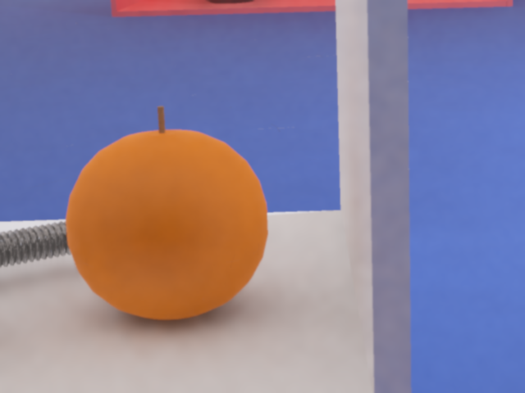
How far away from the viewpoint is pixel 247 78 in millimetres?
1114

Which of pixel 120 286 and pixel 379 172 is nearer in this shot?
pixel 379 172

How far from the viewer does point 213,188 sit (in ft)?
1.417

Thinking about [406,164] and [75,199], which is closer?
[406,164]

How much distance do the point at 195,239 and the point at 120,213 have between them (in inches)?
1.14

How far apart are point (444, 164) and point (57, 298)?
328 mm

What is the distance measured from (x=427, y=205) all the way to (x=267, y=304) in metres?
0.204

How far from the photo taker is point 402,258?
14.49 inches

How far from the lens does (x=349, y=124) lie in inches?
19.13

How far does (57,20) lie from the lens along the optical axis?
1.702m

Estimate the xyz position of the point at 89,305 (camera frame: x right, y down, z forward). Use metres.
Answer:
(-0.071, 0.045, 0.482)

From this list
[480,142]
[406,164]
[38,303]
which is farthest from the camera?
[480,142]

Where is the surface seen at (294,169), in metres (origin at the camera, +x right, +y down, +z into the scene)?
(0.021, -0.017, 0.748)

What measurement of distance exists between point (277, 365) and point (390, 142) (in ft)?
0.326

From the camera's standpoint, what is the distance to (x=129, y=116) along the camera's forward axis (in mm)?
948

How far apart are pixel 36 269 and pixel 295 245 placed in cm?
11.9

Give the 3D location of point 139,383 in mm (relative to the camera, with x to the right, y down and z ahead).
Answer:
(-42, 64, 404)

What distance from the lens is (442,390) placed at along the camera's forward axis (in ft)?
1.367

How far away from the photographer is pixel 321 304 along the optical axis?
47.2 cm

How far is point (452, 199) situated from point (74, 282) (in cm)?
24.4

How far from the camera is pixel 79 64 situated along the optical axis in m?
1.251

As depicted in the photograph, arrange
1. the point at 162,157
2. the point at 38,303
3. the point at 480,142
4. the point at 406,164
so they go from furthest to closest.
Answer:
the point at 480,142 > the point at 38,303 > the point at 162,157 > the point at 406,164

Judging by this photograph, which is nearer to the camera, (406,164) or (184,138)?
(406,164)
